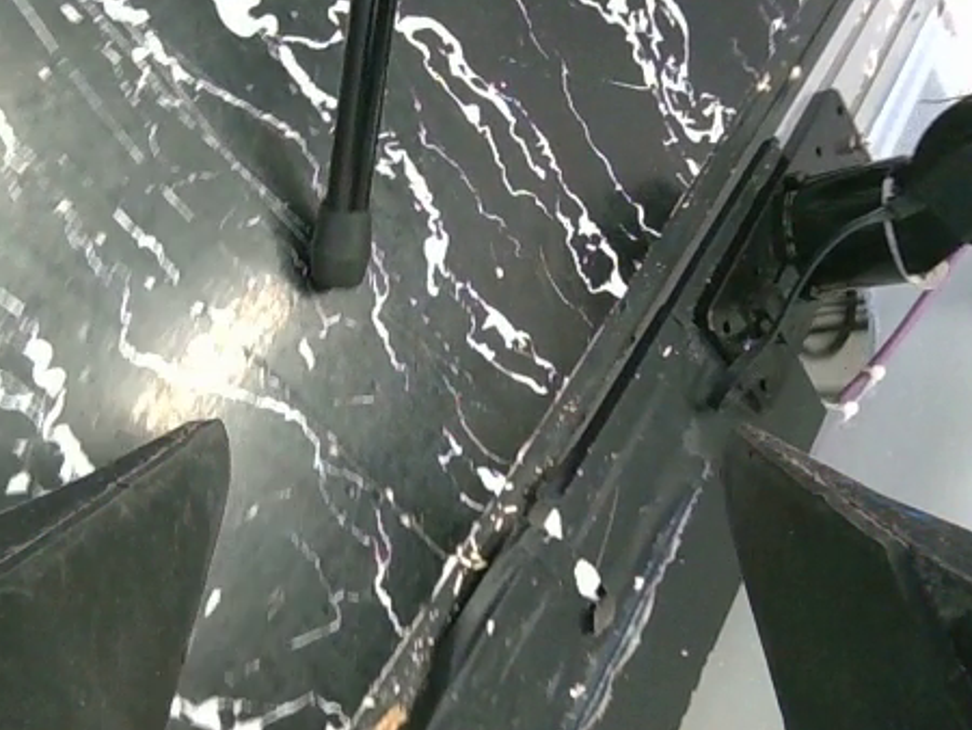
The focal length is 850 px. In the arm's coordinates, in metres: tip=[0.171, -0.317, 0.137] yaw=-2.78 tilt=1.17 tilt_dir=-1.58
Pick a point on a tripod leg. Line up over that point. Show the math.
Tripod leg: pixel (340, 249)
Going straight down, the gripper lands at: (197, 454)
Error right in the picture ≈ 0.032 m
Error up in the picture ≈ 0.062 m
Picture right, in the arm's axes = (cos(yaw), sin(yaw)) = (cos(-2.78), sin(-2.78)) = (-0.935, -0.354)
Picture up, in the arm's axes = (-sin(yaw), cos(yaw)) = (0.354, -0.935)
Move = error right × picture right + error up × picture up = 0.032 × (-0.935, -0.354) + 0.062 × (0.354, -0.935) = (-0.008, -0.069) m
Goal = tip + move = (0.171, -0.317) + (-0.008, -0.069) = (0.163, -0.386) m
Length of the move = √((-0.008)² + (-0.069)²) = 0.069 m
Lined up before the move (within 0.02 m)? 0.069 ≥ 0.02, so no
